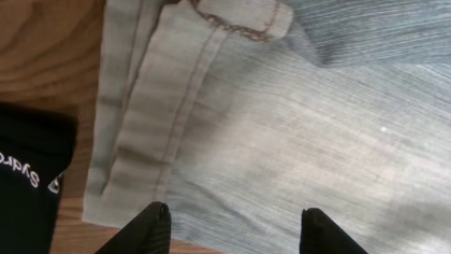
Q: How far must the arm move sideways so the gripper is aligned with the denim @ x=349, y=84? I need it in centimetres. Round it.
A: 6 cm right
Q: What is the remaining forward travel for the fingers to reach the denim @ x=349, y=84? I need it in centimetres. Round it.
A: 11 cm
